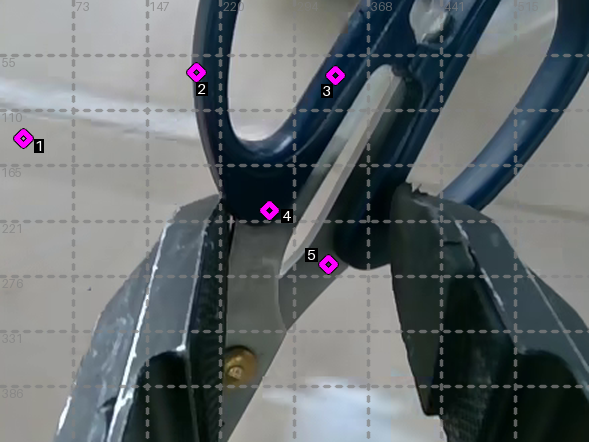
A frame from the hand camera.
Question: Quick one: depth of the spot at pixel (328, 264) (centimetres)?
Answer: 10.2 cm

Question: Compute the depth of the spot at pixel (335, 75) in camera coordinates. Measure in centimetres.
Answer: 8.5 cm

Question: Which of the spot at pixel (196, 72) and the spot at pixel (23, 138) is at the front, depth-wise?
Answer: the spot at pixel (196, 72)

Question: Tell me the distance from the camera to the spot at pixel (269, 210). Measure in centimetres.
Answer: 8.9 cm

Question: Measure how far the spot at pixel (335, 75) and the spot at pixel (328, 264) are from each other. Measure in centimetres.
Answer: 3.6 cm

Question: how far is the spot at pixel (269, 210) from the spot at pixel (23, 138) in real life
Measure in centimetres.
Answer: 19.4 cm

